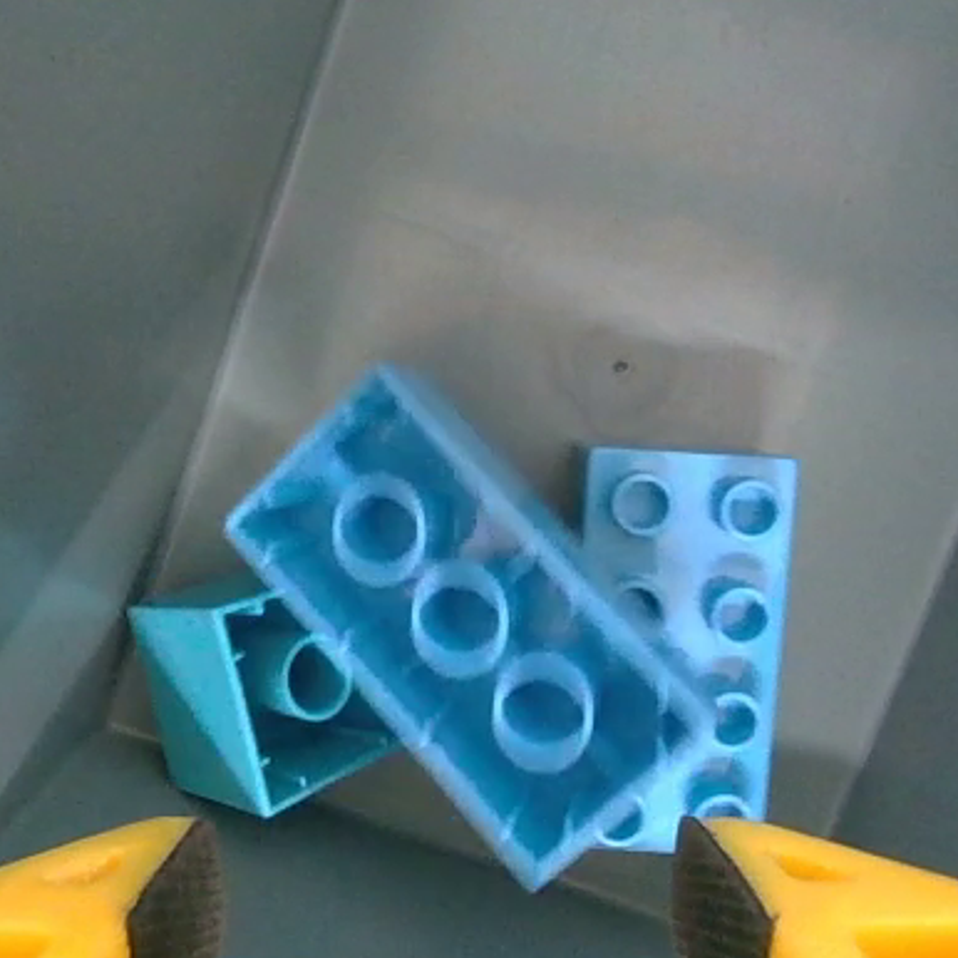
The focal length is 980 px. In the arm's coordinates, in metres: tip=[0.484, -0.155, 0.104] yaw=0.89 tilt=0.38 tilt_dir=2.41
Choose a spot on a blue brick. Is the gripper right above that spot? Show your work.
Blue brick: pixel (688, 529)
Spot straight below the gripper: (436, 672)
Offset right in the image: about 0.038 m
Offset up in the image: about 0.027 m
Image right, in the arm's axes = (cos(yaw), sin(yaw)) = (cos(0.89), sin(0.89)) = (0.629, 0.777)
Image up, in the arm's axes = (-sin(yaw), cos(yaw)) = (-0.777, 0.629)
Move = offset right * image right + offset up * image up = 0.038 * (0.629, 0.777) + 0.027 * (-0.777, 0.629) = (0.003, 0.047) m
New position = tip + move = (0.484, -0.155) + (0.003, 0.047) = (0.487, -0.108) m
Length of the move = sqrt(0.003^2 + 0.047^2) = 0.047 m
Lined up (within 0.02 m)? 0.047 >= 0.02, so no
